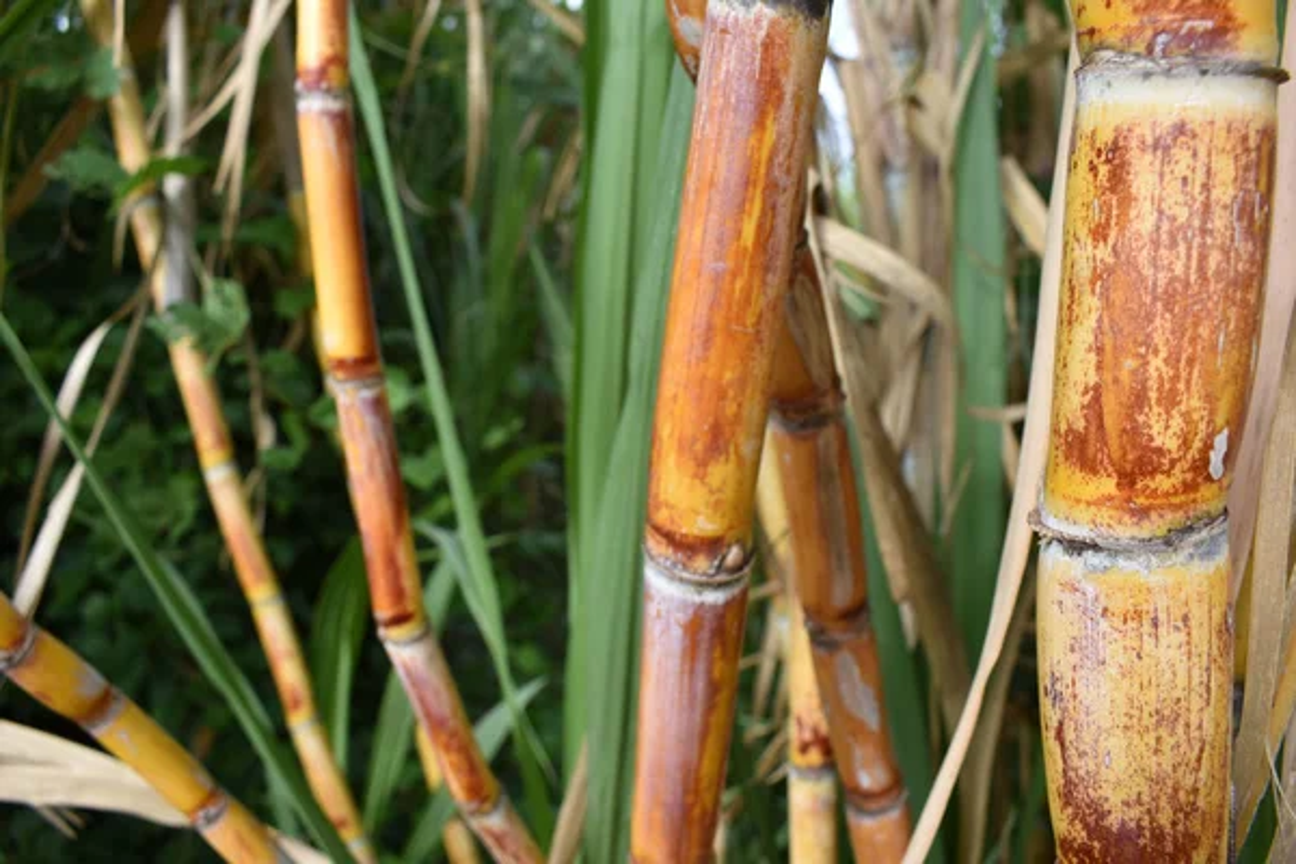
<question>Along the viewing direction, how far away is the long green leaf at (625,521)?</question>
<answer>Roughly 27.8 inches</answer>
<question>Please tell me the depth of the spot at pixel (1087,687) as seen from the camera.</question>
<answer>Roughly 20.0 inches</answer>
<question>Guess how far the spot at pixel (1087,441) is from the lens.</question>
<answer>Roughly 19.7 inches</answer>
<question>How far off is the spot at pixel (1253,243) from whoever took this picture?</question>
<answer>Roughly 18.9 inches</answer>
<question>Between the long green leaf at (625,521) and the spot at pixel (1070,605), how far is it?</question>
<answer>Roughly 9.3 inches</answer>
